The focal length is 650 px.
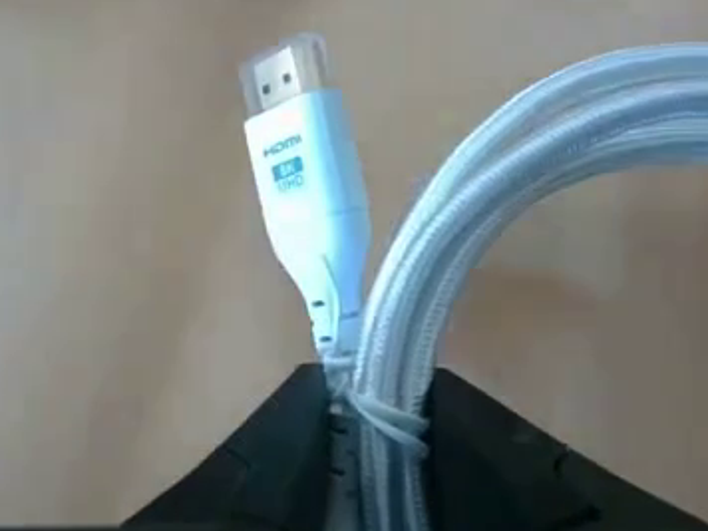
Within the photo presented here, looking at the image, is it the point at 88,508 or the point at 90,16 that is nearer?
the point at 88,508

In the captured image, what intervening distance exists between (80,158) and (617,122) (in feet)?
0.409

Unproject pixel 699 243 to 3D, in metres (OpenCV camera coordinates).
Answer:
(0.085, -0.005, 0.165)

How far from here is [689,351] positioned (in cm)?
15.4

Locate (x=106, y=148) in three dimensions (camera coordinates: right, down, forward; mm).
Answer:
(-64, -30, 163)

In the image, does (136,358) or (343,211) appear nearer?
(343,211)

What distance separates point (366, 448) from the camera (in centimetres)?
9.5

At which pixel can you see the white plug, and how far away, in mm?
[299, 122], 109 mm

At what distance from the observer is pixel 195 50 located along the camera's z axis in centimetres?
17.6

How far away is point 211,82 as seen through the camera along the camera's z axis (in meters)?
0.172

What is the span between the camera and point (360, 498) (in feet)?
0.314

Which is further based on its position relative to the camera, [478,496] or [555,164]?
[555,164]

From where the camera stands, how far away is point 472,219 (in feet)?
0.340

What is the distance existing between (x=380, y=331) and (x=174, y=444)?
0.210 ft

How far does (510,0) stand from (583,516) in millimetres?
164

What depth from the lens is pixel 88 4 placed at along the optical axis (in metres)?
0.179

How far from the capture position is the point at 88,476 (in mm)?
133

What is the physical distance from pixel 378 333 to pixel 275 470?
0.035m
